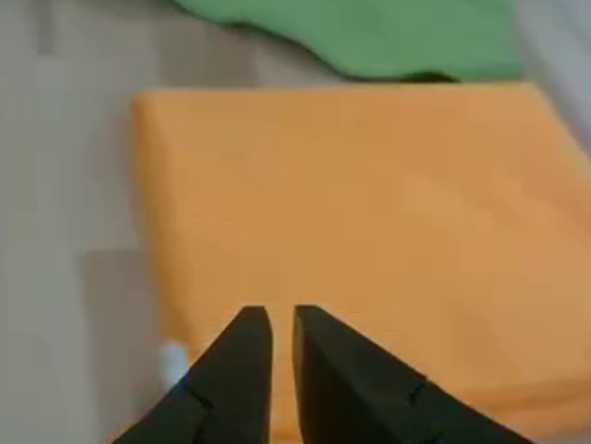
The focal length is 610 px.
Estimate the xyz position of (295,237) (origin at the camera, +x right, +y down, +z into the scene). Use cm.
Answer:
(-0.1, 0.6, 23.0)

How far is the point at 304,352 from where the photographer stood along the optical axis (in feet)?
0.30

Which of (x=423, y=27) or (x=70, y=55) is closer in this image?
(x=70, y=55)

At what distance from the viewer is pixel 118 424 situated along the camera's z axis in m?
0.18

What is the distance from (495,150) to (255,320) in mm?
208

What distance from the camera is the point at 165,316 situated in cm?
20.1

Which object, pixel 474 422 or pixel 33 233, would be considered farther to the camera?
pixel 33 233

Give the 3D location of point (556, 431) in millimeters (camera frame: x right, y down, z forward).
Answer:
(89, 72, 222)

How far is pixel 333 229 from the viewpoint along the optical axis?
23.7 centimetres

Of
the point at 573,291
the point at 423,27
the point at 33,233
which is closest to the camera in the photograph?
the point at 33,233

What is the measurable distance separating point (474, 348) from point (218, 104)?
0.13m

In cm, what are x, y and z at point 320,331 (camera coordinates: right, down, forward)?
(0.3, 1.6, 9.3)

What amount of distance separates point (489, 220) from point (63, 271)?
0.554 feet

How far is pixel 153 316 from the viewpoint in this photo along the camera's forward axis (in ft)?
0.67

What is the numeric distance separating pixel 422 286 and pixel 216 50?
143 mm

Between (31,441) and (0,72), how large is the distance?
0.15 m

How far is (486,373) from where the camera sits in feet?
0.73

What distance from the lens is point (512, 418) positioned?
0.717 ft

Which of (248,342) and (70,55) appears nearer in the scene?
(248,342)

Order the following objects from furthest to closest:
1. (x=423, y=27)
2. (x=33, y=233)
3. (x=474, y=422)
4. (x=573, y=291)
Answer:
1. (x=423, y=27)
2. (x=573, y=291)
3. (x=33, y=233)
4. (x=474, y=422)

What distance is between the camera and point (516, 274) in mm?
250

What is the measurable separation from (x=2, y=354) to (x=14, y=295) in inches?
0.81

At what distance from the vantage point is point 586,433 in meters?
0.23
